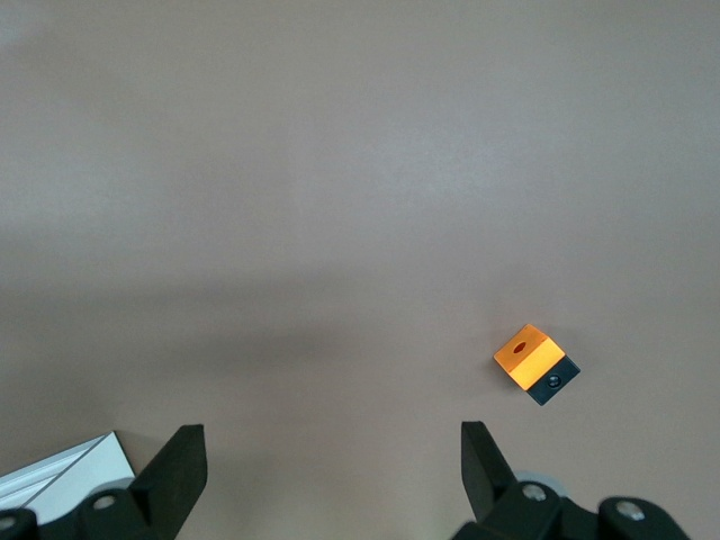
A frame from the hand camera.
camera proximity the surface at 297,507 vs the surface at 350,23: the surface at 350,23
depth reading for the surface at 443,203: 60.5 cm
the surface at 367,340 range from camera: 63.6 cm
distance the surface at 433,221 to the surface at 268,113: 27.0 cm
